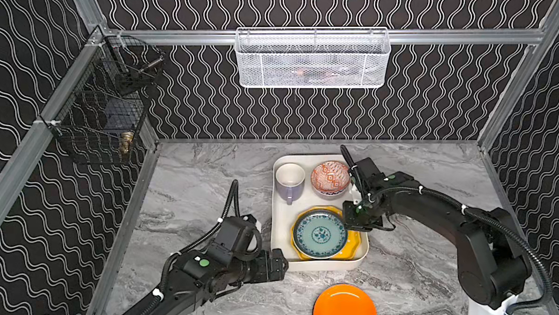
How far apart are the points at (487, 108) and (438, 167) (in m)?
0.254
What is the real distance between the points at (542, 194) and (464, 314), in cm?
40.6
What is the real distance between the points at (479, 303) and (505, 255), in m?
0.084
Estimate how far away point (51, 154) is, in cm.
76.8
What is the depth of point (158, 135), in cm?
124.7
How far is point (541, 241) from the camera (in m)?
0.973
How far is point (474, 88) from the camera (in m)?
1.100
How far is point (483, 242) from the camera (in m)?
0.519
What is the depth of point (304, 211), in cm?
102.6
